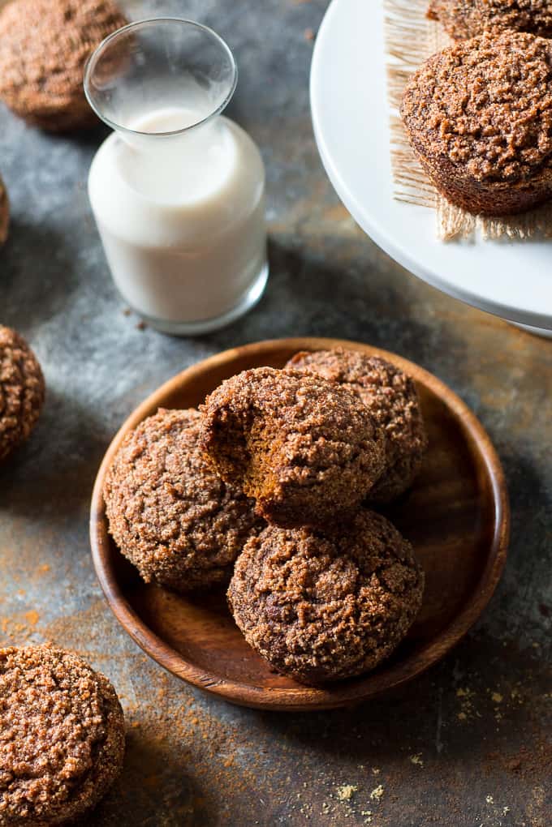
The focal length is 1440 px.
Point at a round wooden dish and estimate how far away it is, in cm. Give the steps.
Location: (424, 517)
Opposite edges: (120, 619), (504, 490)
Apparent span = √((504 − 120)² + (619 − 490)²) = 405 px
Real span ≈ 14.9 cm
Distance from the camera = focal length × real span ÷ apparent span = 1440 × 14.9 ÷ 405 = 53.0 cm
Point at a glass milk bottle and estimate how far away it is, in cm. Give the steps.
Location: (176, 177)
Opposite edges: (149, 22), (201, 332)
Apparent span = √((201 − 149)² + (332 − 22)²) = 314 px
Real span ≈ 12.4 cm
Distance from the camera = focal length × real span ÷ apparent span = 1440 × 12.4 ÷ 314 = 56.9 cm
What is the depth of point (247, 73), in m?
0.682
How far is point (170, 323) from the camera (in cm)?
61.3
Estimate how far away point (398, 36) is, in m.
0.493
